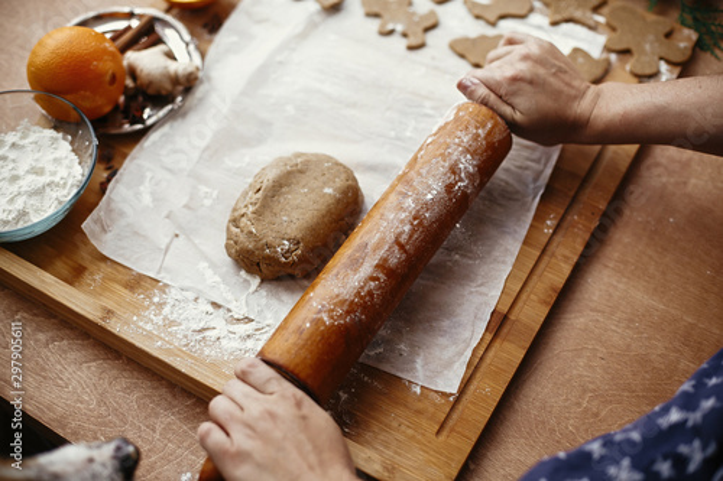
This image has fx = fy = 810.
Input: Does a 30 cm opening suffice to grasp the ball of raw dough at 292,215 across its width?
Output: yes
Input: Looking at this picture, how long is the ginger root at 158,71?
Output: 6.7 cm
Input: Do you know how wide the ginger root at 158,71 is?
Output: 4.6 cm
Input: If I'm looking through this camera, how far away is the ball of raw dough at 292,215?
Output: 65.2 cm
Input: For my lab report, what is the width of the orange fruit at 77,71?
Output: 8.0 cm
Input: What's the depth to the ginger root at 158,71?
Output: 71.9 cm
